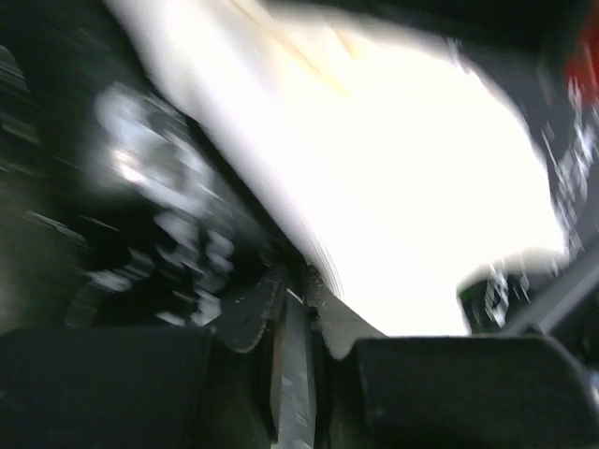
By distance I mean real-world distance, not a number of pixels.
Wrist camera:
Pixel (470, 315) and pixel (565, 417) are 23.5 centimetres apart.
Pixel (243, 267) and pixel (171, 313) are 3.2 centimetres apart.
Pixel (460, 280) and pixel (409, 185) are 8.1 centimetres apart.
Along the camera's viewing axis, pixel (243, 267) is 14.5 centimetres out.
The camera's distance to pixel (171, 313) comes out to 13.2 centimetres.
